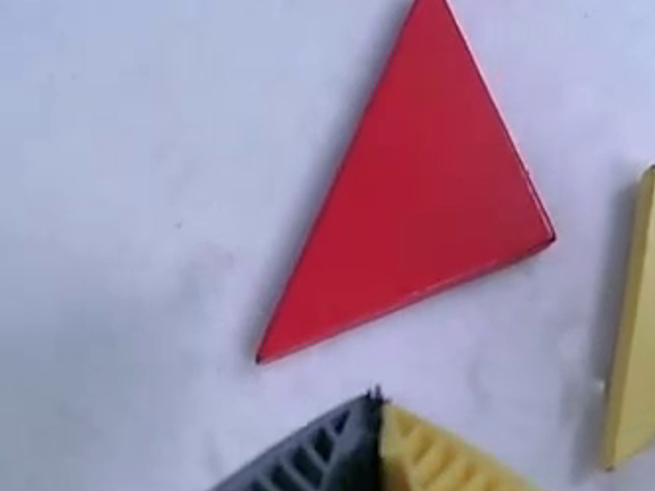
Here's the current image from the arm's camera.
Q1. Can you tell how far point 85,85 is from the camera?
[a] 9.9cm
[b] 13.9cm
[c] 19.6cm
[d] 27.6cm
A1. c

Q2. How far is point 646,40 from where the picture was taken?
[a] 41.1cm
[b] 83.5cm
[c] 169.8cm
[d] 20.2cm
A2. d

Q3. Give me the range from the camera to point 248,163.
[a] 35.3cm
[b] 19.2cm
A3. b

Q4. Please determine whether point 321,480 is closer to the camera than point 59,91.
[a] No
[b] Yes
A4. b

